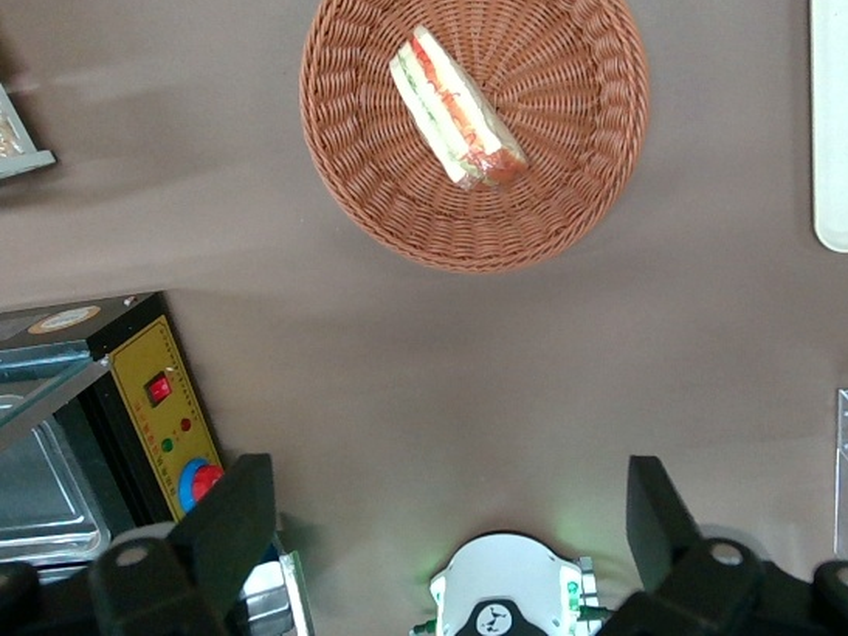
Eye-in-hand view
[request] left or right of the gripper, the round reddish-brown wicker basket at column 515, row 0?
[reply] Right, judging by the image.
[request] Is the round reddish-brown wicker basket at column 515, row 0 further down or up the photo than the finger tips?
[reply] In the photo, the round reddish-brown wicker basket at column 515, row 0 appears further up.
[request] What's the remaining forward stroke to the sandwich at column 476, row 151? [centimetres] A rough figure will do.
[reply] Around 30 cm forward.
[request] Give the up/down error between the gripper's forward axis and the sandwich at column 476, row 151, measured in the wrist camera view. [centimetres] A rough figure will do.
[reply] 9 cm up relative to the gripper axis.
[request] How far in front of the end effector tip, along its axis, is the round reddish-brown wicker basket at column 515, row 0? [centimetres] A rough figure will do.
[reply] The round reddish-brown wicker basket at column 515, row 0: 39 cm.
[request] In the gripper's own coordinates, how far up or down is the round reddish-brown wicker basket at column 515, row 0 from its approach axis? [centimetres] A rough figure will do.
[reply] Around 22 cm up, I think.
